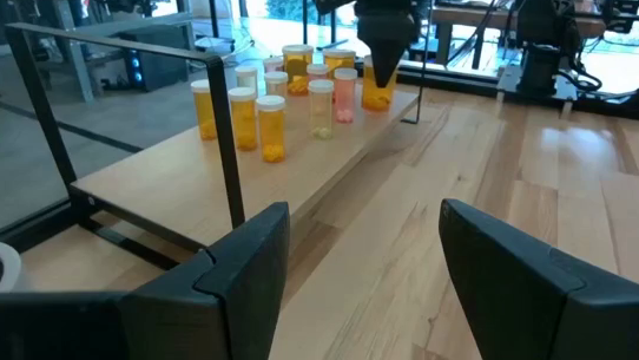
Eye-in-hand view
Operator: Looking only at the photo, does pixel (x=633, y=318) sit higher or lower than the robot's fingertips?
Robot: lower
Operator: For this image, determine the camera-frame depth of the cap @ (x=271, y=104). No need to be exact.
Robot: ~37 centimeters
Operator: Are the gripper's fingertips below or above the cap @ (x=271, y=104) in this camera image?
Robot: below
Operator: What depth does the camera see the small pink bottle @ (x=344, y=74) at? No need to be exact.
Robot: ~45 centimeters
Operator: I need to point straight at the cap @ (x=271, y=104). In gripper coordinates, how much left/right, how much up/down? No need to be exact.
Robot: 7 centimeters to the left; 3 centimeters down
